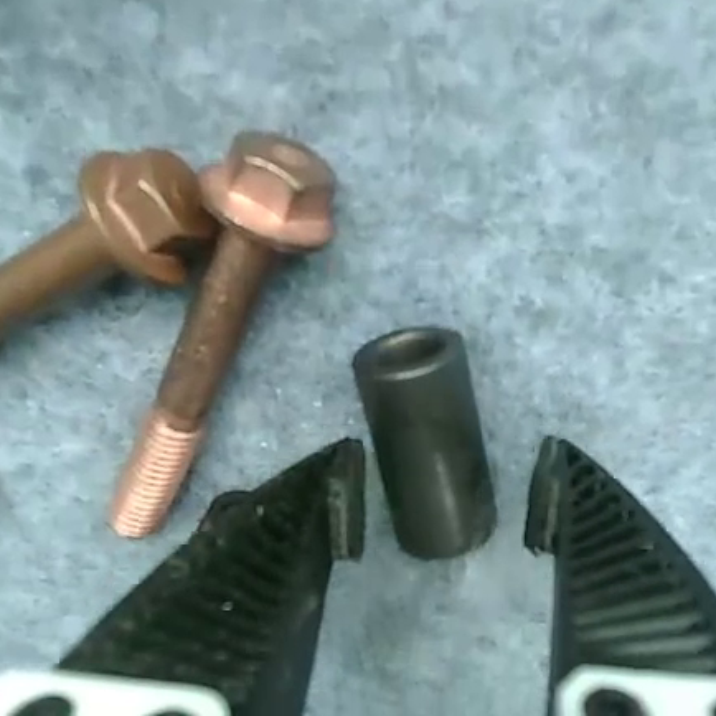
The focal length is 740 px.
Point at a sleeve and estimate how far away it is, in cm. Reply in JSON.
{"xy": [423, 441], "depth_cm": 10.8}
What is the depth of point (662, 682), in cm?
7.4
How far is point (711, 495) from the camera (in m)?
0.132
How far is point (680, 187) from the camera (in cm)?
11.0
